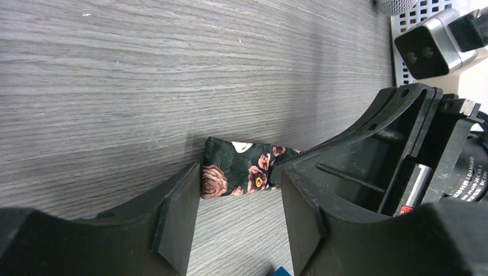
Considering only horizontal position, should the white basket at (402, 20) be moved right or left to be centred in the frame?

left

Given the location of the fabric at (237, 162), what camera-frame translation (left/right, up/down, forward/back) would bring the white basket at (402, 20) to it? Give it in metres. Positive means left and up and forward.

(0.238, -0.190, -0.203)

